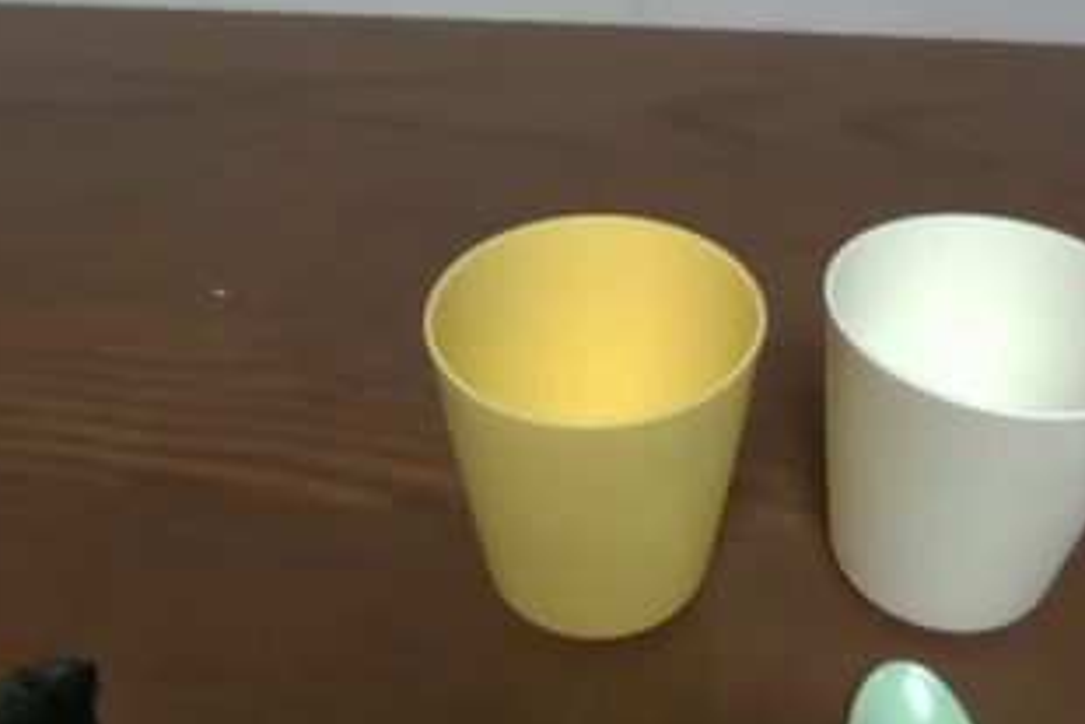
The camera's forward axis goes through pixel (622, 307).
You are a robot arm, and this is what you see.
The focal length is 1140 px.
What are the camera-frame x, y, z coordinates of the yellow cup, in mm? The axes are x right, y down, z forward.
(-7, 1, 293)
